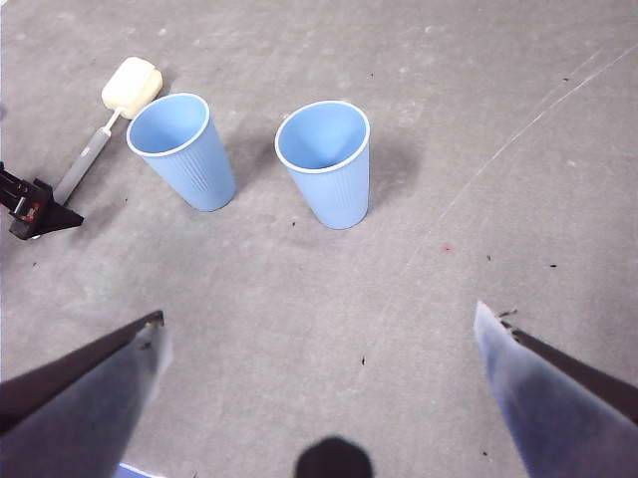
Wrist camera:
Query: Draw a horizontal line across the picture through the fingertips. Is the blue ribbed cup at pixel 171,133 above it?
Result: Yes.
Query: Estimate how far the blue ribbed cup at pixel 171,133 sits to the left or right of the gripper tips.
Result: The lateral move that lines the hand up with the blue ribbed cup at pixel 171,133 is 6 inches left.
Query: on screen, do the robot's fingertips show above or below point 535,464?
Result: In the image, the robot's fingertips are above point 535,464.
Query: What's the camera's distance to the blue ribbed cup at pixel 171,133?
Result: The camera's distance to the blue ribbed cup at pixel 171,133 comes out to 18 inches.
